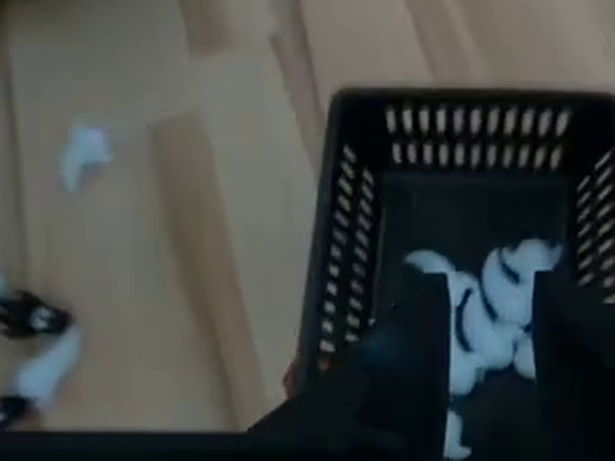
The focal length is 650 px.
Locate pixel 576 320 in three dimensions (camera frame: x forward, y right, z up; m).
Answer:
(0.082, 0.035, -0.012)

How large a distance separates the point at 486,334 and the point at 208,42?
0.206m

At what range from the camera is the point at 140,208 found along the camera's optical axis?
1.061 ft

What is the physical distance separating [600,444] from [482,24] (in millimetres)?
275

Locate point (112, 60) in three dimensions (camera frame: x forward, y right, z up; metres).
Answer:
(0.356, -0.099, 0.088)

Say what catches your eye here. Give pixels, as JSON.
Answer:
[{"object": "black mesh basket", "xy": [470, 142]}]

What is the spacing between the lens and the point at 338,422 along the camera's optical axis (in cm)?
6.2

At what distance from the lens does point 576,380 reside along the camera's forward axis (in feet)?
0.270

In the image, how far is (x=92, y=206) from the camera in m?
0.330

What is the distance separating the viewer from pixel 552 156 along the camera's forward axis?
0.263 meters

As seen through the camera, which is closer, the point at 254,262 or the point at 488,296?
the point at 488,296

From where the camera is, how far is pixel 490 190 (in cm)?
28.0

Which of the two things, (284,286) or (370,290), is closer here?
(370,290)

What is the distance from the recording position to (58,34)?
370 millimetres

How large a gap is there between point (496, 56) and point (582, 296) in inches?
9.40

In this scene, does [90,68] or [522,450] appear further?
[90,68]

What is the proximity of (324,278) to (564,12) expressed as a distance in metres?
0.186

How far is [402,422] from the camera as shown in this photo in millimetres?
63
